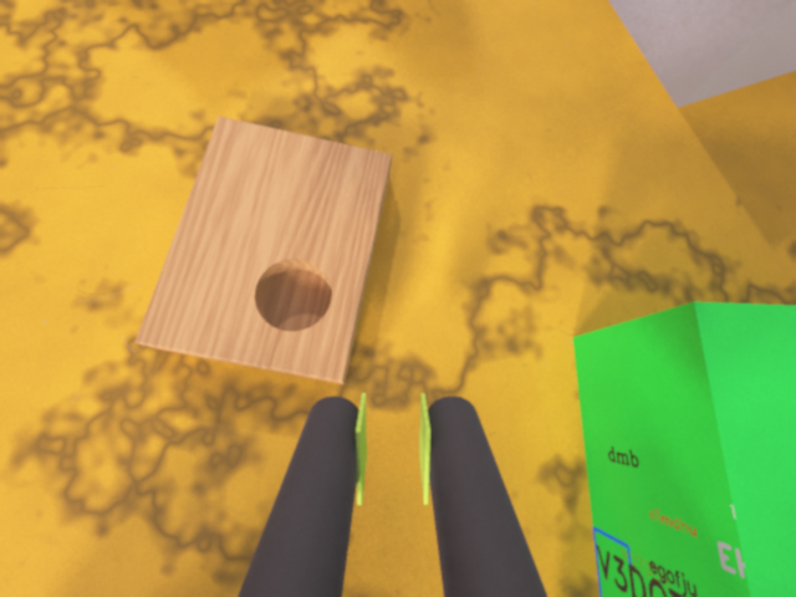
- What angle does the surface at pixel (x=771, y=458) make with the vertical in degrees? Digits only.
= 90
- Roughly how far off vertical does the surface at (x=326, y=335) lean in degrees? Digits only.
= 90
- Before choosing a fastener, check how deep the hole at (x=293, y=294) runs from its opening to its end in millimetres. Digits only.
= 11
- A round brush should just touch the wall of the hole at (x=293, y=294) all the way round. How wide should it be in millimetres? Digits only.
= 24
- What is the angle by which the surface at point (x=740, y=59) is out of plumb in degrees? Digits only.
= 0
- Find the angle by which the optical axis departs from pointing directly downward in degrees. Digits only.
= 16
